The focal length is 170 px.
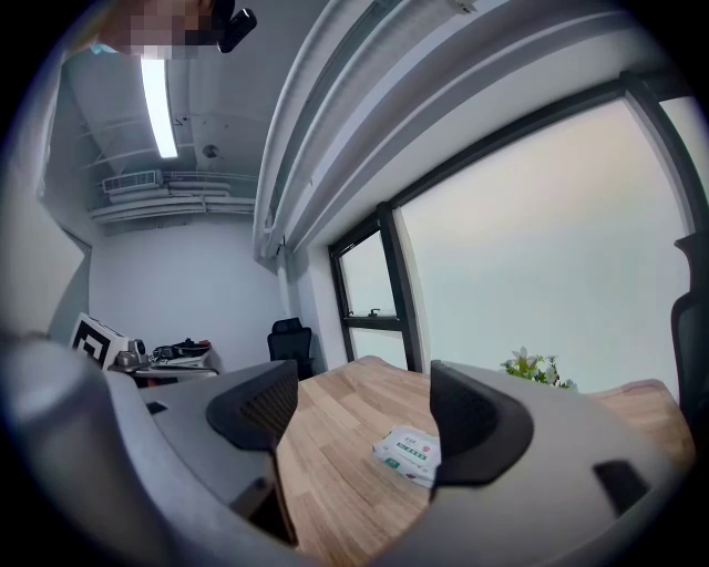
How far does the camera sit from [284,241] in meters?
2.157

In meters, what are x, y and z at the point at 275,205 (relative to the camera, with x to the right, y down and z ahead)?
(-1.322, -1.205, 2.345)

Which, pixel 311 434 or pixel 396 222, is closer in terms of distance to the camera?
pixel 311 434

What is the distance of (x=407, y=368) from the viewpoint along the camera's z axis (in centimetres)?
110.3

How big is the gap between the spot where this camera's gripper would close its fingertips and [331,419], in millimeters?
580

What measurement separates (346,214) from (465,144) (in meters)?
0.898

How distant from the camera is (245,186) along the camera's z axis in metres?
2.096

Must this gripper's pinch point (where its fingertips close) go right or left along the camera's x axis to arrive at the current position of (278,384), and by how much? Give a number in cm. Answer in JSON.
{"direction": "left", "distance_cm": 3.2}

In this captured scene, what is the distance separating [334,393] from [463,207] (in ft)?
3.751

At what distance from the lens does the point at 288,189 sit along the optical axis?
1072 millimetres

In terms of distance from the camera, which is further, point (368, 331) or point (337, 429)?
point (368, 331)

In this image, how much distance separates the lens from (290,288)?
223.7 centimetres

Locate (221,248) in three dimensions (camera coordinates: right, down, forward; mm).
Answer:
(-2061, -496, 2061)

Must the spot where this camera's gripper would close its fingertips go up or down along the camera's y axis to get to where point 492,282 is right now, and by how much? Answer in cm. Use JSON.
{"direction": "up", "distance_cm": 4.7}

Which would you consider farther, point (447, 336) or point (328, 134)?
point (447, 336)

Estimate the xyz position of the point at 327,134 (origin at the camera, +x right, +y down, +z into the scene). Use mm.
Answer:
(-163, -753, 686)

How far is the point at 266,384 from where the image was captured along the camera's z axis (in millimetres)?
61

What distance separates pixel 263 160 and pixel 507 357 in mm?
1737

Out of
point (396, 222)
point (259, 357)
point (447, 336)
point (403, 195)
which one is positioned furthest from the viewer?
point (259, 357)

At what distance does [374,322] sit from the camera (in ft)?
4.684

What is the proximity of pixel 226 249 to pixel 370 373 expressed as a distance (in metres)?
2.608

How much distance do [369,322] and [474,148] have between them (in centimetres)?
145.3

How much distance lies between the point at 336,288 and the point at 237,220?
78.97 inches

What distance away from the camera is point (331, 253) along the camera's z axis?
1895 millimetres

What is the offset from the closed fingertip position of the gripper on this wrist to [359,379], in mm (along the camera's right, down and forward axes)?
(8, 431, 656)

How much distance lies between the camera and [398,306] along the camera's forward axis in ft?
3.714

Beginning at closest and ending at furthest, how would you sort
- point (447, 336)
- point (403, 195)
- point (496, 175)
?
point (496, 175) < point (447, 336) < point (403, 195)
